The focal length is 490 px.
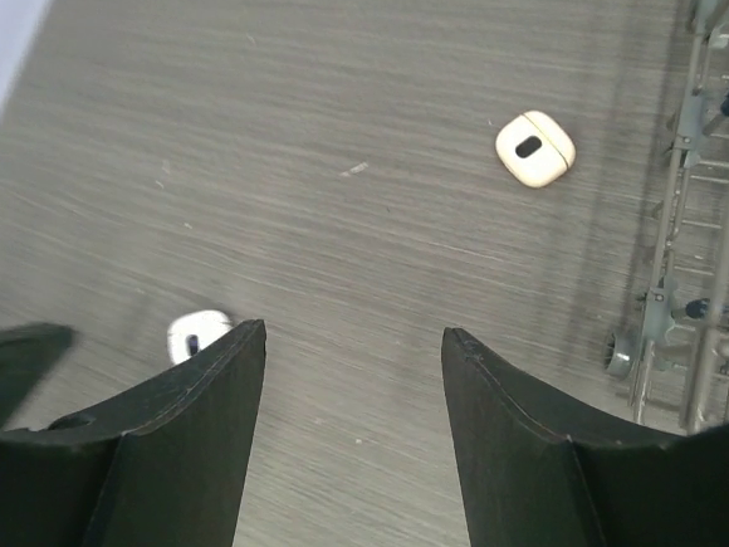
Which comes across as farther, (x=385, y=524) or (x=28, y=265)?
(x=28, y=265)

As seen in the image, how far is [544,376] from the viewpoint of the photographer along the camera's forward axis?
336 millimetres

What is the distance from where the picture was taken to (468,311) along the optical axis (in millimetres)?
359

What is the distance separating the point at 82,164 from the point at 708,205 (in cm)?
54.2

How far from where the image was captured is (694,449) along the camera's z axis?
4.1 centimetres

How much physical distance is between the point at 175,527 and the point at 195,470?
11 mm

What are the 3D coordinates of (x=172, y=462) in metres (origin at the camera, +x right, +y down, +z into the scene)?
(-0.031, 0.030, 0.078)

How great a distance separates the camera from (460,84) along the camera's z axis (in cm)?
39.8

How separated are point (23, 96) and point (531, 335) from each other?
574 mm

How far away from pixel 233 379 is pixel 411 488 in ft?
0.888

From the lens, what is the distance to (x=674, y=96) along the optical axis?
35.3 cm

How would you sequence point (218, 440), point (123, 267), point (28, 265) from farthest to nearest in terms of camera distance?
point (28, 265)
point (123, 267)
point (218, 440)

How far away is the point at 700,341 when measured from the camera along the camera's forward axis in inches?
7.34

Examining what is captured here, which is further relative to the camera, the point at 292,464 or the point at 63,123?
the point at 63,123

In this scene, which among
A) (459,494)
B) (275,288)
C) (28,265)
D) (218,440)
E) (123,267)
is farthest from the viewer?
(28,265)

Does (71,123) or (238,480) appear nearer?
(238,480)

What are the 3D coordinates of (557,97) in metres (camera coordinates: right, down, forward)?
(0.147, -0.134, 0.375)

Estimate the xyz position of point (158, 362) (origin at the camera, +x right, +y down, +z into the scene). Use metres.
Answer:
(-0.176, 0.076, 0.417)

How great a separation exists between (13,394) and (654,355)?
33.9cm

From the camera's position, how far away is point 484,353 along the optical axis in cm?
11.6

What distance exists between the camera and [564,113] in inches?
14.61

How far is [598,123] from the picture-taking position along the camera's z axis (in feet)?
1.190

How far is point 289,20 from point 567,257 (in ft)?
1.073
